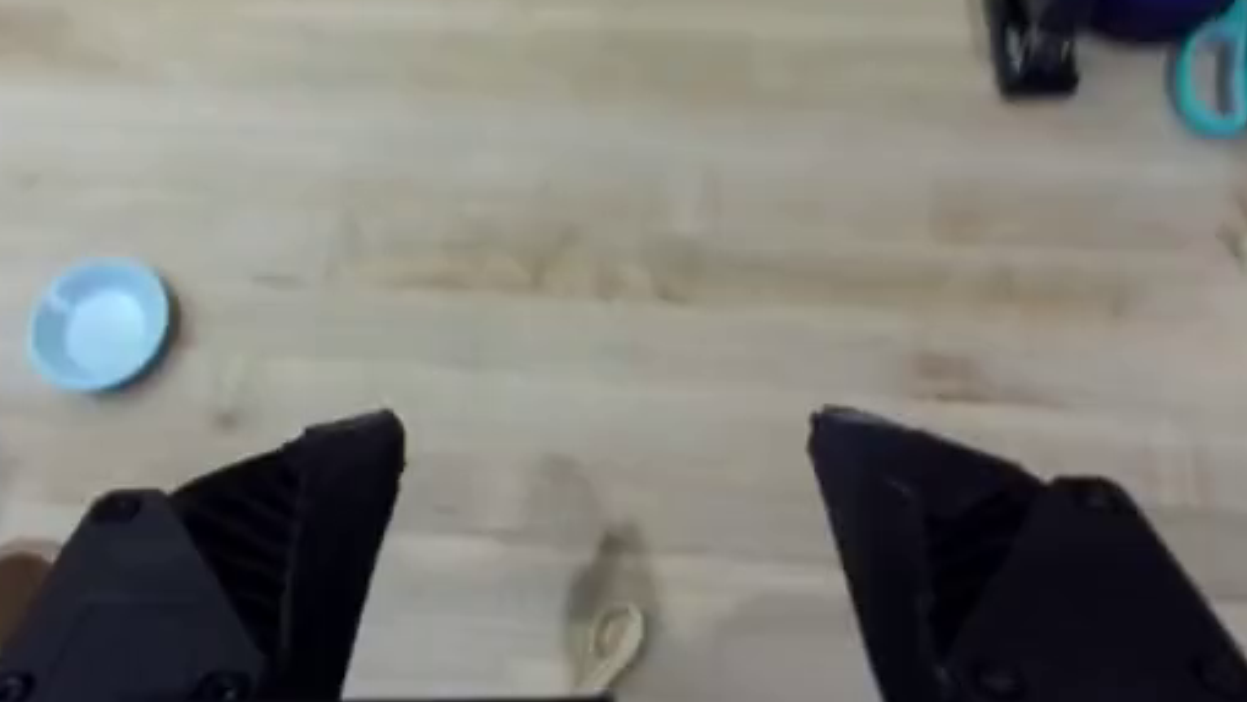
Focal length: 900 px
Determine the physical width of the light blue dish at 103,309. Report lengths in centimetres. Roughly is fine. Spell it out. eight centimetres
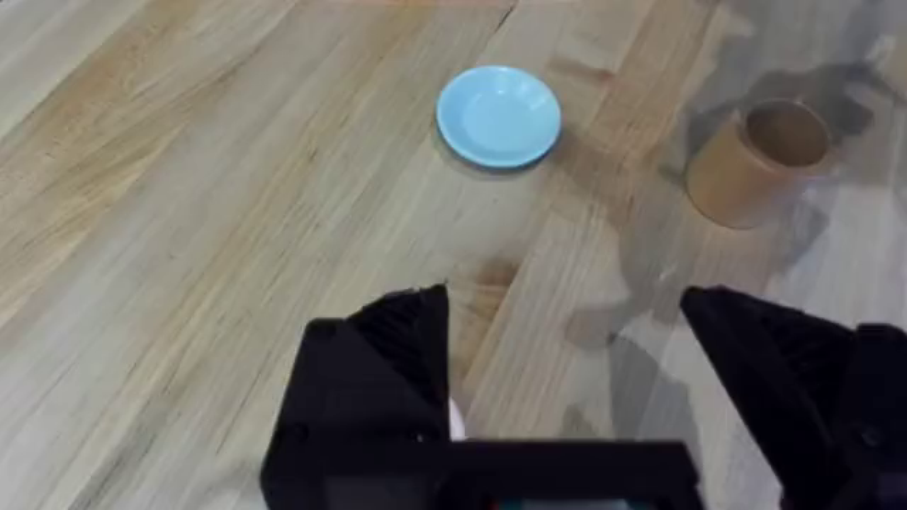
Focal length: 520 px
Determine the physical width of the blue dish at 499,108. Report lengths in centimetres. Roughly is fine. Spell it out. eight centimetres
